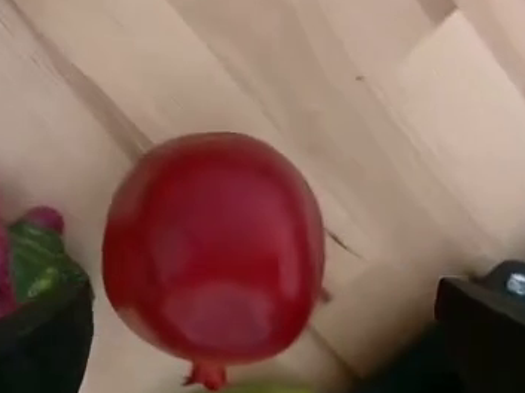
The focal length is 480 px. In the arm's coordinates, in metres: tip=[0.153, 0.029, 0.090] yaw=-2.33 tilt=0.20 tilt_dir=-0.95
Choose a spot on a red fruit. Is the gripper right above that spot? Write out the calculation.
Red fruit: at (213, 247)
Where the gripper would land: (260, 262)
Gap right in the image ≈ -0.013 m
Gap up in the image ≈ 0.004 m
Image right, in the arm's axes = (cos(yaw), sin(yaw)) = (cos(-2.33), sin(-2.33)) = (-0.688, -0.725)
Image up, in the arm's axes = (-sin(yaw), cos(yaw)) = (0.725, -0.688)
Move = gap right × image right + gap up × image up = -0.013 × (-0.688, -0.725) + 0.004 × (0.725, -0.688) = (0.012, 0.007) m
Target = tip + move = (0.153, 0.029) + (0.012, 0.007) = (0.165, 0.036) m
Length of the move = √(0.012² + 0.007²) = 0.014 m
Lined up (within 0.02 m)? 0.014 < 0.02, so yes
